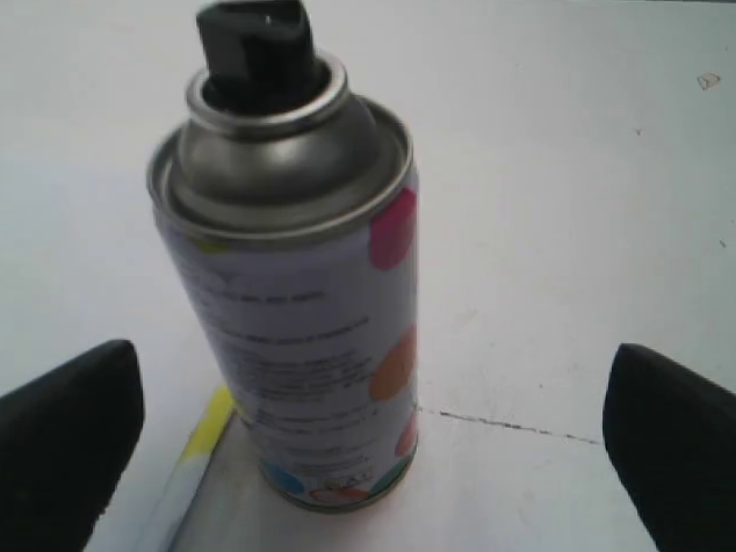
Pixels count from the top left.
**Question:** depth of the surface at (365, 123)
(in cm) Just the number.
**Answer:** 12.4

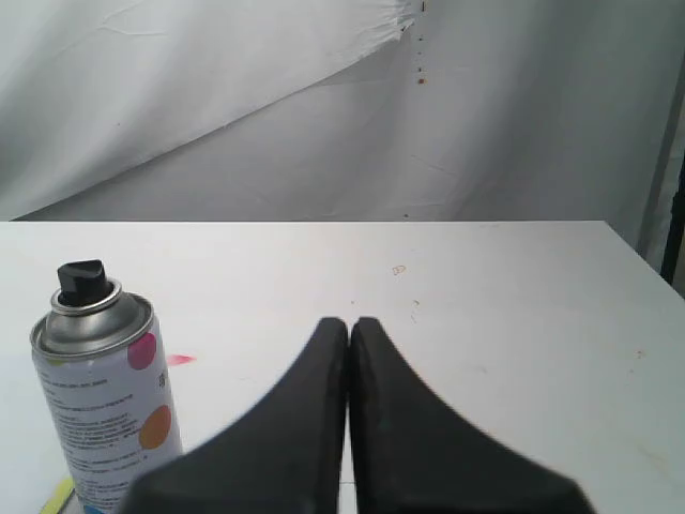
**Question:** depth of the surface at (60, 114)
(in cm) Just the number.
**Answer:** 89.4

